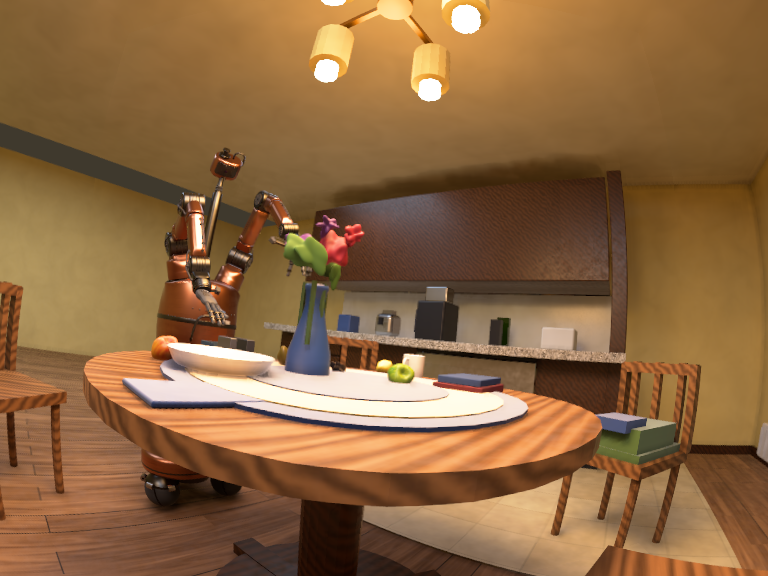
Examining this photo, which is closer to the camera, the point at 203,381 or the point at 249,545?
the point at 203,381

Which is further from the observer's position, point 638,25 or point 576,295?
point 576,295

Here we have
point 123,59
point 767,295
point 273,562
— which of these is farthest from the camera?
point 767,295

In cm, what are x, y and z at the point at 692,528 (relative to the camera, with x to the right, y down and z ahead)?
(157.1, 122.5, 117.8)

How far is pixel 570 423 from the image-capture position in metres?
0.66

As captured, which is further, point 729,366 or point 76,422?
point 729,366

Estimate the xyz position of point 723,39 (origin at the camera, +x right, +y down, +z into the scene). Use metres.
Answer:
(1.986, -1.454, 1.206)

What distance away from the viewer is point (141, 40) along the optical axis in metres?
1.89

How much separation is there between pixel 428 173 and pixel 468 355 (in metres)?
2.01

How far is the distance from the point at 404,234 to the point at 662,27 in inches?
118.19

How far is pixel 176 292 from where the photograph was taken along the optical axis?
1.45 meters

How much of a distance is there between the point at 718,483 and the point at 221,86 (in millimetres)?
4868

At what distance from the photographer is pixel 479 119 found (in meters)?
2.78

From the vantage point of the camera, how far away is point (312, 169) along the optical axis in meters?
4.11

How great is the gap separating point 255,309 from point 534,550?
6.01 metres

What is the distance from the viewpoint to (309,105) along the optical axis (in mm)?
2835

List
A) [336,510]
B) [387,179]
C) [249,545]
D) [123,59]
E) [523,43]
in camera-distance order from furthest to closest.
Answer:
[387,179], [123,59], [523,43], [249,545], [336,510]

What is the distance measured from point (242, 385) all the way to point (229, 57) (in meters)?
2.53

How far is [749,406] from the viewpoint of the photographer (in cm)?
224.1

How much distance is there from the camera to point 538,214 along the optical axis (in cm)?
307.8

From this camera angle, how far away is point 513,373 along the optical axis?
111.42 inches

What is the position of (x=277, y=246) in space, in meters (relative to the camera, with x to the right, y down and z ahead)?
(-1.862, -0.726, 6.393)

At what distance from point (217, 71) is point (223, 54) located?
9.07 inches
